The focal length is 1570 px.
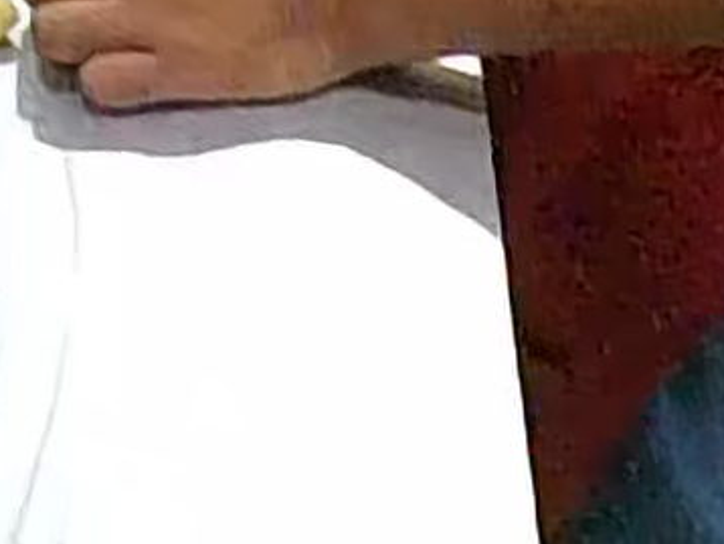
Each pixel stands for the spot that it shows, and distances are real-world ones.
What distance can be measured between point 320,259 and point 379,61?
0.261 feet

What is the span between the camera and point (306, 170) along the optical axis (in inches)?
21.73

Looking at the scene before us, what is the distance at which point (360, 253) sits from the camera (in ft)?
1.770

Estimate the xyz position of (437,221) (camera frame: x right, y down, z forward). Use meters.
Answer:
(0.026, -0.017, 0.543)

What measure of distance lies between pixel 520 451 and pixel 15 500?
15.4 centimetres

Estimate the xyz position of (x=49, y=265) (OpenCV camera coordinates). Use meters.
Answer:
(-0.104, -0.002, 0.524)

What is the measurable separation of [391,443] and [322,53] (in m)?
0.147

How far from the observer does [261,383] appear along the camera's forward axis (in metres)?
0.511

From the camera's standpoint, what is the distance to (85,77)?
0.559m

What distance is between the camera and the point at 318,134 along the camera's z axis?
0.560 metres

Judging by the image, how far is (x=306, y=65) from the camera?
564 millimetres

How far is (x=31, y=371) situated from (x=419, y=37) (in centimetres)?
18.1

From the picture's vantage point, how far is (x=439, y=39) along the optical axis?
56.0 centimetres

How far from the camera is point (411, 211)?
1.788ft

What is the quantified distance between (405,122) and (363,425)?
0.118 meters

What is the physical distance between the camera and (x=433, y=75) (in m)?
0.571

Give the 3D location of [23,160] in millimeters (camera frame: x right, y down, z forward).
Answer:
(-119, -39, 551)

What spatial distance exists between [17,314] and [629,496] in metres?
0.472
